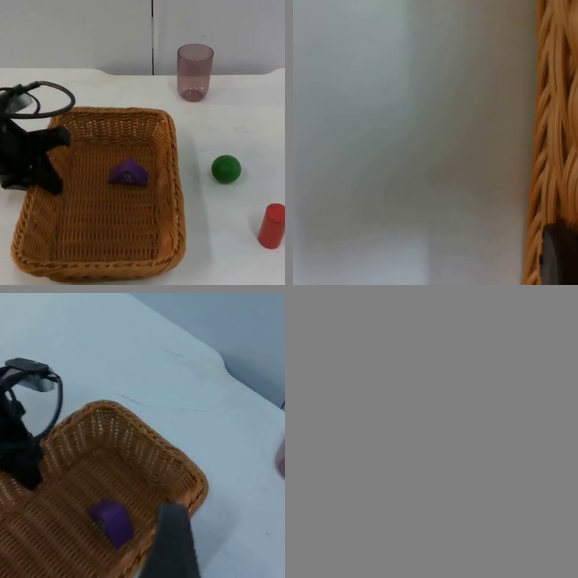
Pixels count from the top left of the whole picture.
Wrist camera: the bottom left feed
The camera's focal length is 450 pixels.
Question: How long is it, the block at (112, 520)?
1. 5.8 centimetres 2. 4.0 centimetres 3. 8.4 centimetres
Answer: 1

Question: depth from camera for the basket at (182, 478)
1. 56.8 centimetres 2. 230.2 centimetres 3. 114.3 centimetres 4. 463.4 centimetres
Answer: 1

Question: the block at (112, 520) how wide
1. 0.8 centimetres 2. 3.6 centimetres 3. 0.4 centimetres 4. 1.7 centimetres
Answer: 2

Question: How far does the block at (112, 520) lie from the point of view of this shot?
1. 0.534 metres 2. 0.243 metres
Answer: 1

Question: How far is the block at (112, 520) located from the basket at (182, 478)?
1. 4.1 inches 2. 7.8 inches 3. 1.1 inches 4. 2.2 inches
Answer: 1

